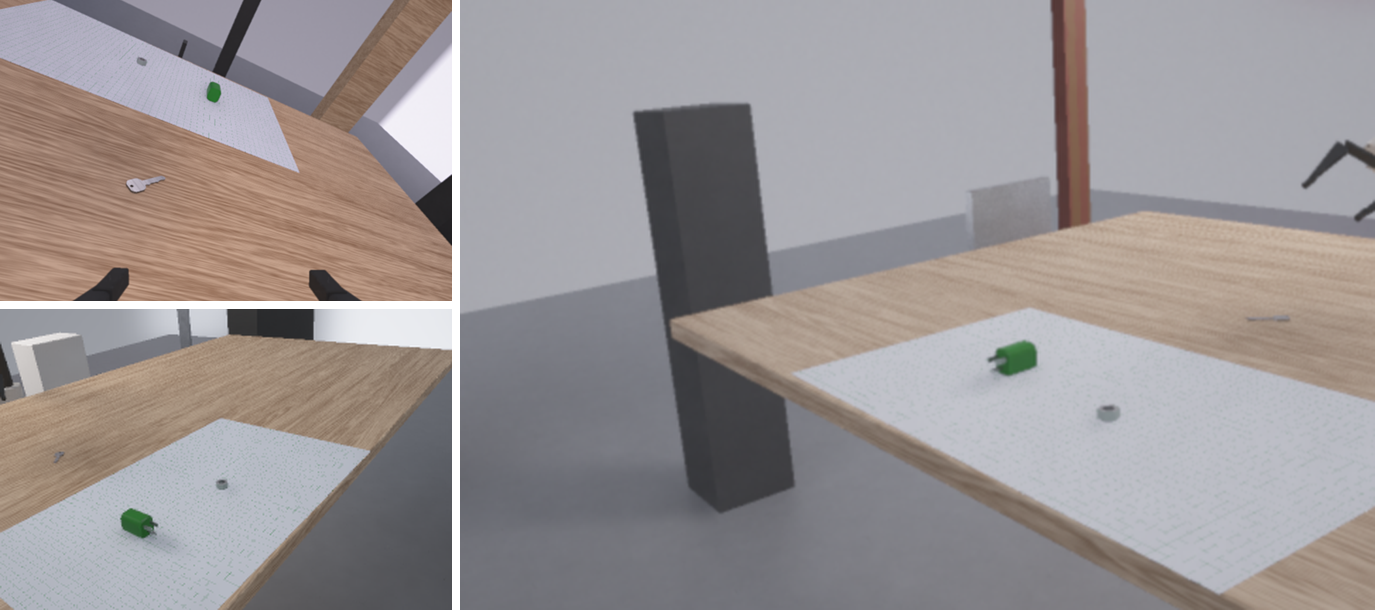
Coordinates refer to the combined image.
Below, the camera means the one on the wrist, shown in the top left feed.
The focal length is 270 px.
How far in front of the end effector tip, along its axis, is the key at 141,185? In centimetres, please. around 18.8 centimetres
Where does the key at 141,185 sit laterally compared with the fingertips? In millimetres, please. left 90 millimetres
